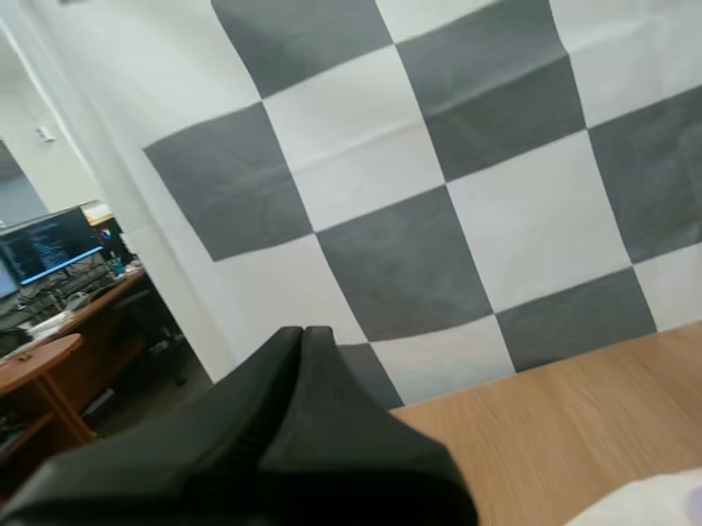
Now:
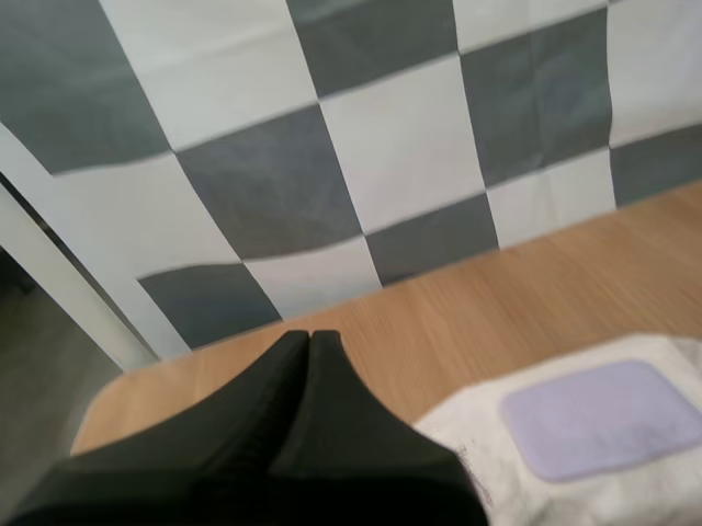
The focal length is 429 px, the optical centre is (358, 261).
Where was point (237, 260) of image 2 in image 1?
[364, 340]
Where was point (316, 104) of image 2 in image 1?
[443, 186]
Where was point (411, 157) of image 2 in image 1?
[543, 233]
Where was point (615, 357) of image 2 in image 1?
out of view
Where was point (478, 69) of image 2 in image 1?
[611, 141]
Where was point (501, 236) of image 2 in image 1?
[658, 317]
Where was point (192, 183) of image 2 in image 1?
[329, 263]
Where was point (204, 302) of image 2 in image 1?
hidden
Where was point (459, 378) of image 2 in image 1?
[622, 480]
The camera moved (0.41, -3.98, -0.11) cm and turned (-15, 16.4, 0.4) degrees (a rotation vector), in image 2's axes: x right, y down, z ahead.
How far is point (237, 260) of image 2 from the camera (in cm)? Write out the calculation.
Same point in image 1: (364, 340)
Lens distortion: small
Corrected for the turn = (364, 340) rotated by (15, -16.4, -0.4) degrees = (238, 227)
Parallax in y = 227 − 260 = -33 px
Pixels from centre = 227 − 261 = -34 px
Depth = (focal length × move down − pixels from centre × move ahead) ÷ parallax = (429 × (-3.98) − (-34) × (-0.11)) ÷ (-33) = (-1707.42 − 3.74) ÷ (-33) = -1711.16 ÷ (-33) = 51.9 cm
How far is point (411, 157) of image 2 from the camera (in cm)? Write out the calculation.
Same point in image 1: (543, 233)
Lens distortion: small
Corrected for the turn = (543, 233) rotated by (15, -16.4, -0.4) degrees = (415, 121)
Parallax in y = 121 − 157 = -36 px
Pixels from centre = 121 − 261 = -140 px
Depth = (focal length × move down − pixels from centre × move ahead) ÷ parallax = (429 × (-3.98) − (-140) × (-0.11)) ÷ (-36) = (-1707.42 − 15.4) ÷ (-36) = -1722.82 ÷ (-36) = 47.9 cm
